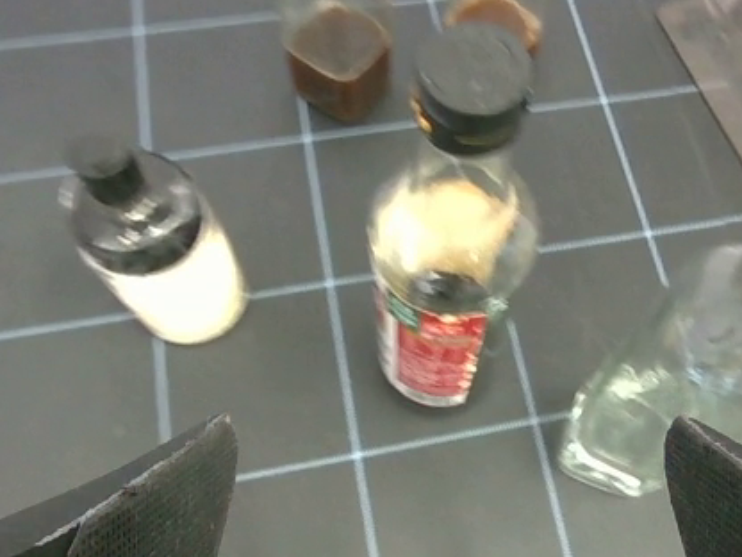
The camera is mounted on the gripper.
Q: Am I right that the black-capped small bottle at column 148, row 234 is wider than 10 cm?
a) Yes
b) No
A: b
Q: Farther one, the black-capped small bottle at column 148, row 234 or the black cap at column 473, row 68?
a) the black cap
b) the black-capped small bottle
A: b
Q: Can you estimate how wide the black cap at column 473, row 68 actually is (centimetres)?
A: 3.0 cm
